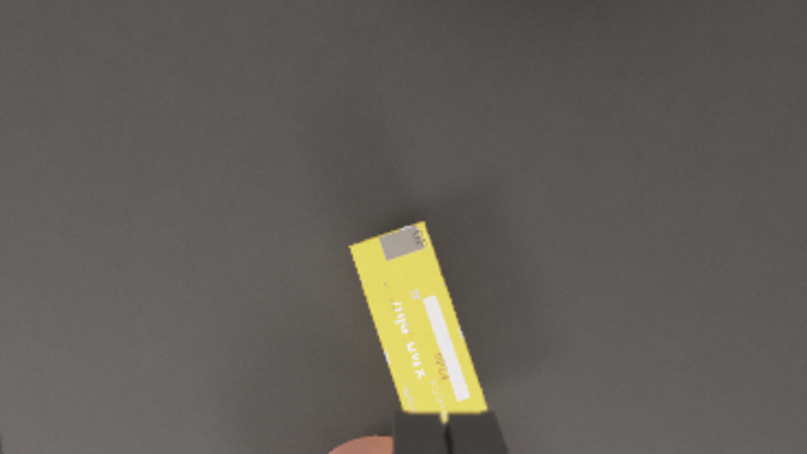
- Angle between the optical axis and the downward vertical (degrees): 2 deg
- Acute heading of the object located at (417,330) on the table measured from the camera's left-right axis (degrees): 71 deg
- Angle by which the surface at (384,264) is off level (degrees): 0 deg
